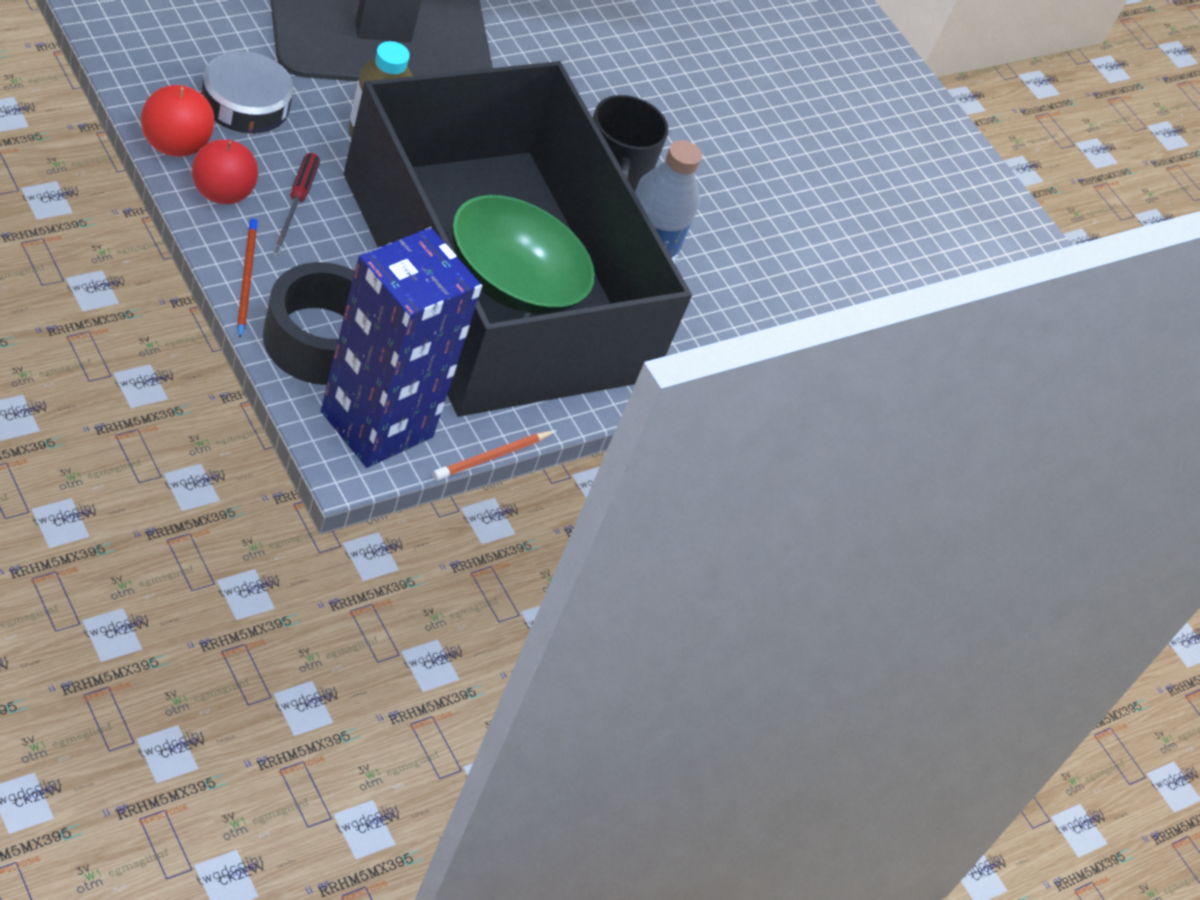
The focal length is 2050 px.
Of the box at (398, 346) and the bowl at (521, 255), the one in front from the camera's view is the box.
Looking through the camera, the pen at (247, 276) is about 6.0 ft away.
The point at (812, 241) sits 6.8 ft from the camera.
